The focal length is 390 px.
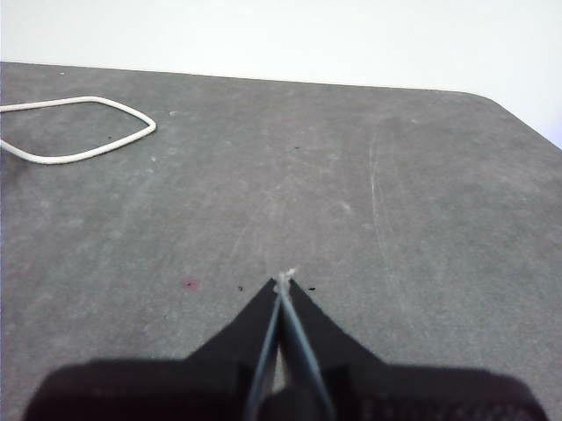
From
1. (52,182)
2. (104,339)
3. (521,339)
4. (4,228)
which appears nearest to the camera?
(104,339)

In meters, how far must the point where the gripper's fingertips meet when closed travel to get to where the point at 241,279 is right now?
0.165

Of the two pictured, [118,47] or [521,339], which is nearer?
[521,339]

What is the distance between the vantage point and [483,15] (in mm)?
670

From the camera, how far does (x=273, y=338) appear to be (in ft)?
0.336

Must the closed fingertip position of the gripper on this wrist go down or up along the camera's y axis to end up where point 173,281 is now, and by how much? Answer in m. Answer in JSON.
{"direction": "down", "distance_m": 0.026}

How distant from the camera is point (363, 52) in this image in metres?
0.702

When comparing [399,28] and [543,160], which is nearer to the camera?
[543,160]

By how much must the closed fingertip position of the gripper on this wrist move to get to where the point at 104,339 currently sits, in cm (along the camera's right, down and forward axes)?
(-11.1, 5.3, 10.7)

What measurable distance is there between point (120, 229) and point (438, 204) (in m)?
0.303

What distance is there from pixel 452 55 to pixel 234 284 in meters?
0.629

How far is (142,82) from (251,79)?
0.187 meters

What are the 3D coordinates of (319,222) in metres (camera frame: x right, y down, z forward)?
(0.028, 0.012, 0.363)

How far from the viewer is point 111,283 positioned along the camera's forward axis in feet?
0.913

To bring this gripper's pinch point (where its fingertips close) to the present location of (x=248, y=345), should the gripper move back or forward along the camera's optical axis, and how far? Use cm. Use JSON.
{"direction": "back", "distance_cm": 4.8}

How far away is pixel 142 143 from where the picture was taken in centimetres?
46.4

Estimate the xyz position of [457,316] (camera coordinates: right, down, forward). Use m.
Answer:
(0.119, 0.076, 0.282)

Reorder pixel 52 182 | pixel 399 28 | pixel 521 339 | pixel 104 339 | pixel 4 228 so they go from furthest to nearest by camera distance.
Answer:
1. pixel 399 28
2. pixel 52 182
3. pixel 4 228
4. pixel 521 339
5. pixel 104 339

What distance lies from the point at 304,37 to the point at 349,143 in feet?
0.906

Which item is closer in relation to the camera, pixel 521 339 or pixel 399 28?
pixel 521 339

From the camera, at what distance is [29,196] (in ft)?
1.165

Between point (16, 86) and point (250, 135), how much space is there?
0.369 meters

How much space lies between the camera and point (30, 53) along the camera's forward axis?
68.1 centimetres

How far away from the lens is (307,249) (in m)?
0.328

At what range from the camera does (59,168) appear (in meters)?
0.399

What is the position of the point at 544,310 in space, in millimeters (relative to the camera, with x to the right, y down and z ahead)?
(189, 74, 293)

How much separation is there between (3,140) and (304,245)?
0.364 m
